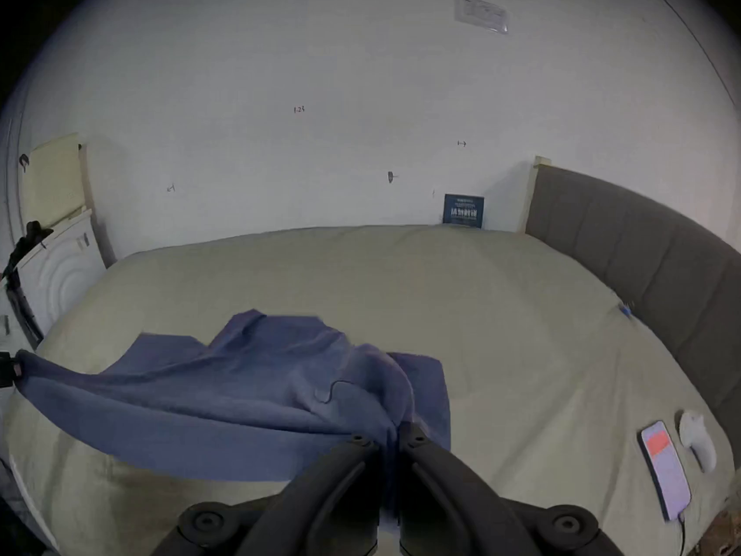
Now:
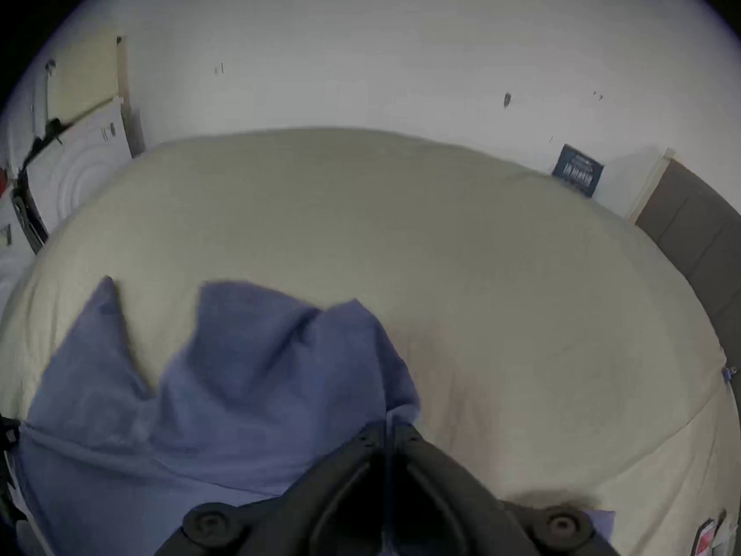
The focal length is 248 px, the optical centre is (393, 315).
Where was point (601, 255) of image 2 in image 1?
[465, 275]
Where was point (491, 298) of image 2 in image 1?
[362, 326]
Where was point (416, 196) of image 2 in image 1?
[322, 278]
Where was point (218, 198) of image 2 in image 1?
[196, 300]
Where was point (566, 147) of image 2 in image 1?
[447, 196]
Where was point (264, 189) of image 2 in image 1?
[226, 291]
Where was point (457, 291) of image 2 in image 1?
[341, 328]
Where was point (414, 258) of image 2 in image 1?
[317, 316]
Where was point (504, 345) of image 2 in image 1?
[368, 348]
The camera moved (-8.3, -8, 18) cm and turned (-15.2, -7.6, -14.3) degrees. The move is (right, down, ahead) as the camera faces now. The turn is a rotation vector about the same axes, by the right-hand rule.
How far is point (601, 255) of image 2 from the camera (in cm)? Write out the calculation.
Same point in image 1: (465, 275)
Lens distortion: too large to triangulate
Estimated depth ~ 32.8 cm
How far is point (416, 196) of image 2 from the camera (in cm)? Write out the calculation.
Same point in image 1: (322, 278)
Lens distortion: too large to triangulate
Estimated depth ~ 34.5 cm
